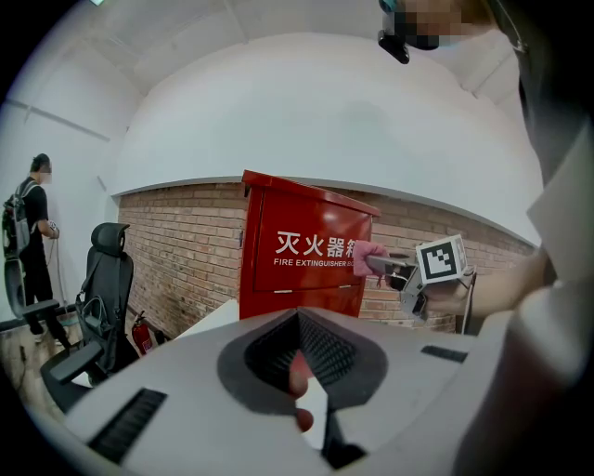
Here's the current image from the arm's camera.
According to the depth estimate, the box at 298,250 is 11 inches from the camera.
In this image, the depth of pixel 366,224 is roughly 14 inches.
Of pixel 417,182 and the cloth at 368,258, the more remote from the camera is pixel 417,182.
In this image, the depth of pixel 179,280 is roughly 33 inches.
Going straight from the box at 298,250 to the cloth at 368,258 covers 6 inches.
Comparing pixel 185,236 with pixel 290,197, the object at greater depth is pixel 185,236.
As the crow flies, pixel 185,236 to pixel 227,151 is 25 inches.
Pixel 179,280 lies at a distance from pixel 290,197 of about 43 inches.
